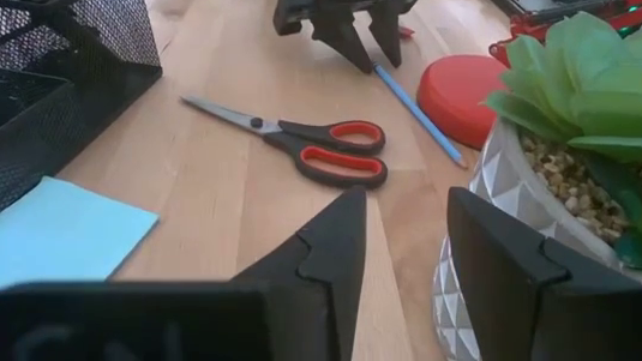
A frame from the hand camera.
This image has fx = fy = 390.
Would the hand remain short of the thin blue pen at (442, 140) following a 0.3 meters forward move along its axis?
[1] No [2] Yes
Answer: 1
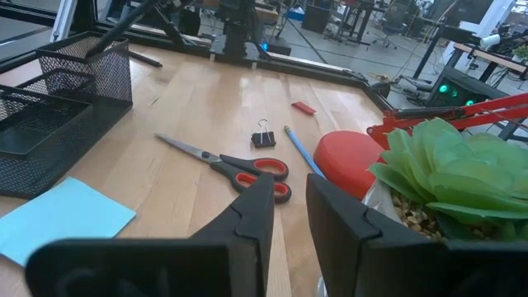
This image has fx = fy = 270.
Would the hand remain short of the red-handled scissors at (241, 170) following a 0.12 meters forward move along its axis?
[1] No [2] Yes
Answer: 2
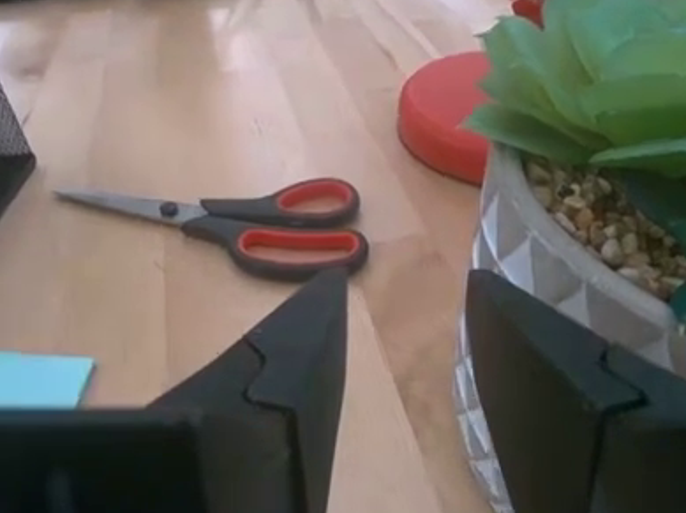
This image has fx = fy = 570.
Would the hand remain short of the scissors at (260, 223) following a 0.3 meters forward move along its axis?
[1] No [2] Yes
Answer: 1
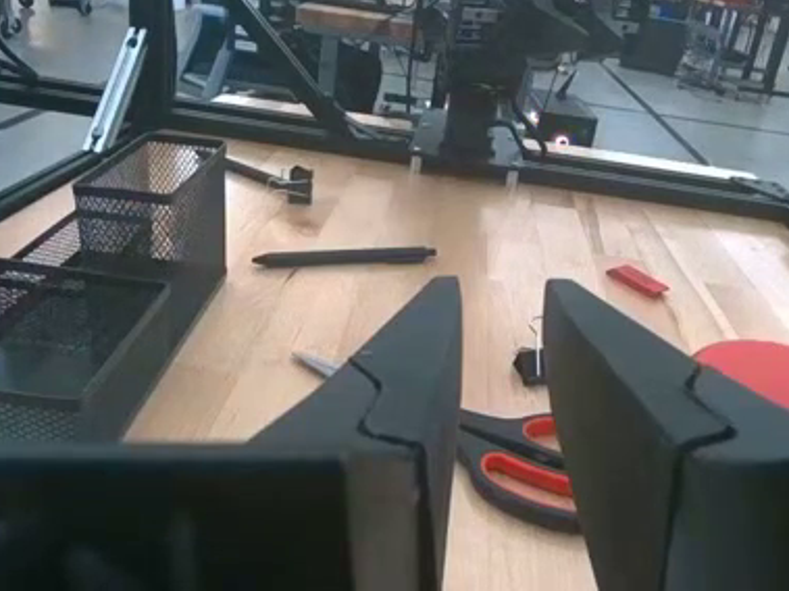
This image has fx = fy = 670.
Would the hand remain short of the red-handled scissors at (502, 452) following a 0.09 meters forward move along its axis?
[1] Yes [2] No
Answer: 1
